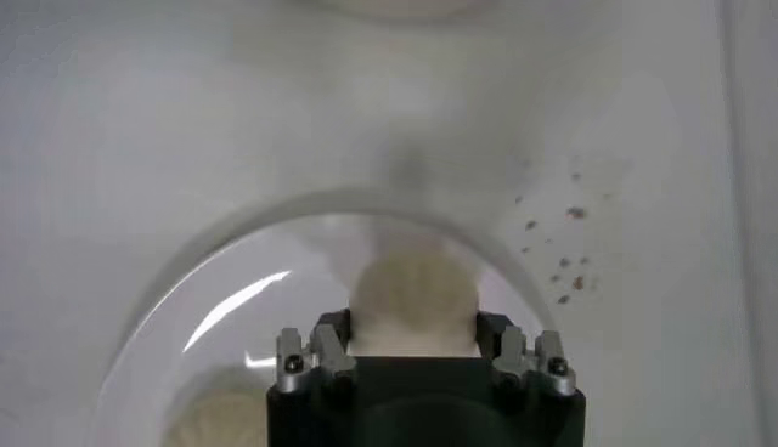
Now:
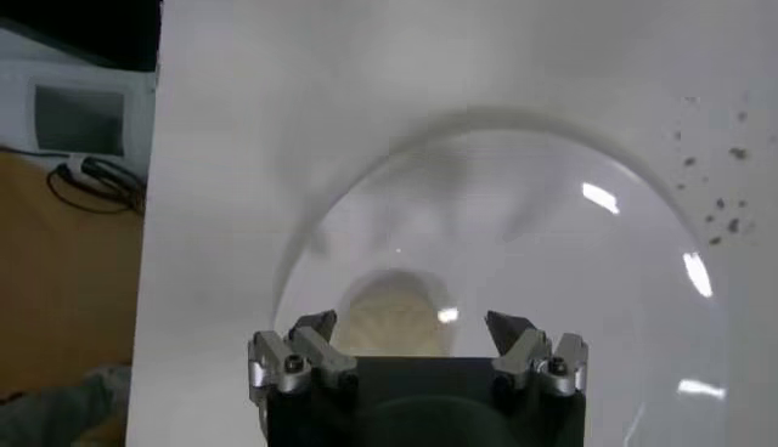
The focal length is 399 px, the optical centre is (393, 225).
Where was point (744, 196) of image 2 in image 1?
[585, 253]
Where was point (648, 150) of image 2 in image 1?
[491, 217]
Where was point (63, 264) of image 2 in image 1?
out of view
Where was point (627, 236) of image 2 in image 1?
hidden
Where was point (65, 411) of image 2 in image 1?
out of view
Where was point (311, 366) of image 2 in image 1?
on the gripper
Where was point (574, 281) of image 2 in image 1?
hidden
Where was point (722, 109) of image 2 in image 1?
[557, 174]
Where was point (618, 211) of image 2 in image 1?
hidden
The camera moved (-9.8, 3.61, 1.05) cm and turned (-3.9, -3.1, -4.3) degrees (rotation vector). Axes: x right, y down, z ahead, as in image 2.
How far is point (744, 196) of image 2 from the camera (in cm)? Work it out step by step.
In image 1: (585, 253)
Lens distortion: small
Without the rotation = (585, 253) rotated by (3.9, 3.1, 4.3) degrees = (610, 242)
Parallax in x = 610 − 744 = -134 px
Pixels from centre = 610 − 393 = 217 px
Depth = (focal length × move right − pixels from centre × move ahead) ÷ parallax = (399 × (-9.8) − 217 × 1.05) ÷ (-134) = (-3910.2 − 227.85) ÷ (-134) = -4138.05 ÷ (-134) = 30.9 cm
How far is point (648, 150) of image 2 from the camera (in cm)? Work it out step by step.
In image 1: (491, 217)
Lens distortion: small
Without the rotation = (491, 217) rotated by (3.9, 3.1, 4.3) degrees = (516, 198)
Parallax in x = 516 − 648 = -132 px
Pixels from centre = 516 − 393 = 123 px
Depth = (focal length × move right − pixels from centre × move ahead) ÷ parallax = (399 × (-9.8) − 123 × 1.05) ÷ (-132) = (-3910.2 − 129.15) ÷ (-132) = -4039.35 ÷ (-132) = 30.6 cm
